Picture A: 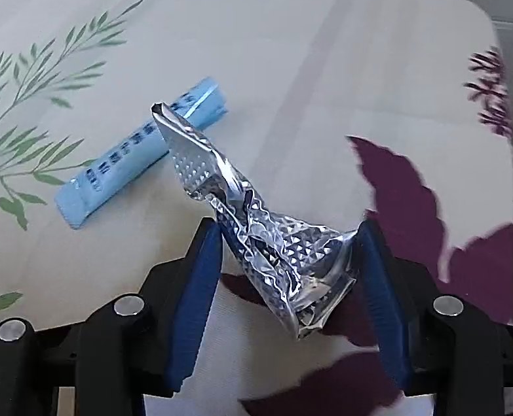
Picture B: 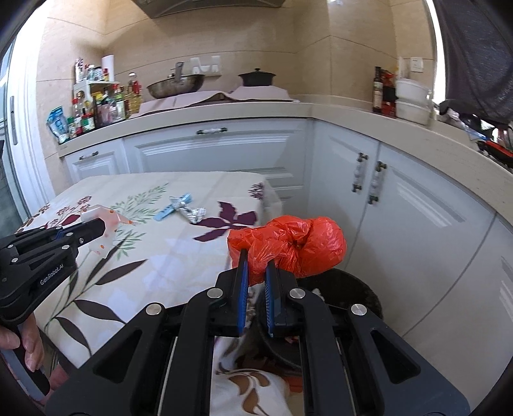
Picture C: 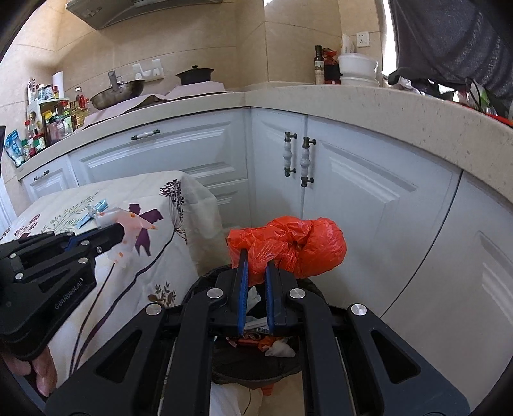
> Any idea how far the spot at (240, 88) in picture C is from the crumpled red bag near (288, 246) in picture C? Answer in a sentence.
I get 50.0 inches.
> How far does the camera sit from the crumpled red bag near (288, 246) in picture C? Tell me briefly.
Roughly 4.9 inches.
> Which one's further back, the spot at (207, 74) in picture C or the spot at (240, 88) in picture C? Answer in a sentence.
It would be the spot at (240, 88) in picture C.
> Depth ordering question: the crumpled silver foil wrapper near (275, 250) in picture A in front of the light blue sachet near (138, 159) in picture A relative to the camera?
Yes
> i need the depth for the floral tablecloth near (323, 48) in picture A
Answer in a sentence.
I'd estimate 8.0 inches.
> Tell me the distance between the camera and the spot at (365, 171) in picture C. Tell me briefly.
Looks like 11.3 inches.
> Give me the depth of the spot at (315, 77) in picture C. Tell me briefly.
About 28.1 inches.
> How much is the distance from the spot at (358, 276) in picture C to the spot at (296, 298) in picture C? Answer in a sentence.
That's roughly 13.6 inches.
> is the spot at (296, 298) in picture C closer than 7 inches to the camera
Yes
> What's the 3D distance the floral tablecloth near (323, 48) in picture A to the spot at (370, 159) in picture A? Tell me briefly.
Around 3.1 inches, point to point.
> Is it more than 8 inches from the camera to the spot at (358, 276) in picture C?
Yes
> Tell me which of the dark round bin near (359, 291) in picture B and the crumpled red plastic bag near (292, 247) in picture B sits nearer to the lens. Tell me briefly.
Closer: the crumpled red plastic bag
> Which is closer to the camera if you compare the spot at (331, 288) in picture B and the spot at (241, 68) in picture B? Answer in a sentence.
The spot at (331, 288) in picture B is nearer.
